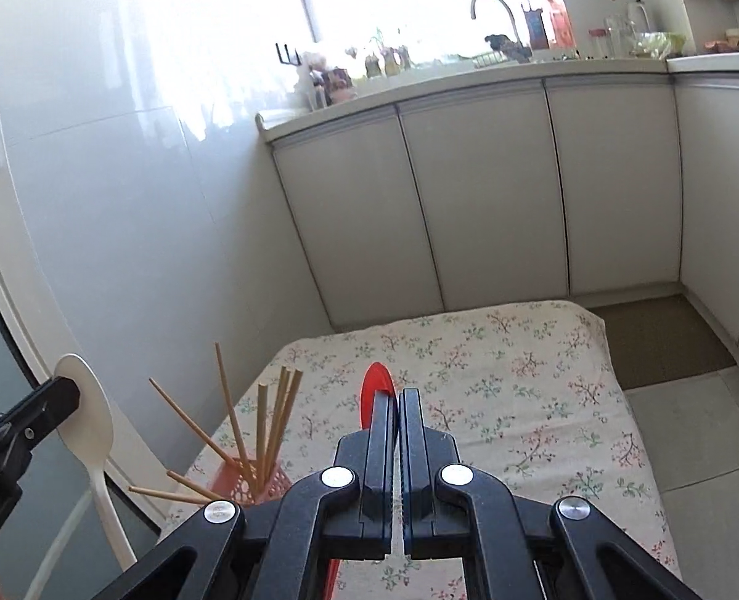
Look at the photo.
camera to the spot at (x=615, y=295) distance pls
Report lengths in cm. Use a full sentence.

The distance between the lens and the spot at (x=615, y=295) is 103.8 centimeters.

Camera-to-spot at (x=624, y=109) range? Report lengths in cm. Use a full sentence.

From the viewpoint of this photo, the spot at (x=624, y=109) is 75.7 centimeters away.

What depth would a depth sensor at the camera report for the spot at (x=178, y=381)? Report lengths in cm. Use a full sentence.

The spot at (x=178, y=381) has a depth from the camera of 66.8 centimeters.

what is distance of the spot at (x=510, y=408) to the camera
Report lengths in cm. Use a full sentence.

The camera is separated from the spot at (x=510, y=408) by 47.0 centimeters.

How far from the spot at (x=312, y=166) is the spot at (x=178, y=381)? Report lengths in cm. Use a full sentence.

The 3D distance between the spot at (x=178, y=381) and the spot at (x=312, y=166) comes to 71.9 centimeters.

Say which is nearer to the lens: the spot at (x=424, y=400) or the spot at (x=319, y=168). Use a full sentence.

Between the spot at (x=319, y=168) and the spot at (x=424, y=400), the nearer to the camera turns out to be the spot at (x=424, y=400).

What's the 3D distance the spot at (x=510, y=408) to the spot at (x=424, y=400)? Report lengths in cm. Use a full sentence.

The segment joining the spot at (x=510, y=408) and the spot at (x=424, y=400) has a length of 12.9 centimeters.

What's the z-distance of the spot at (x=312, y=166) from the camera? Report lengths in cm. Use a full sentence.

From the lens, the spot at (x=312, y=166) is about 107.4 centimeters away.

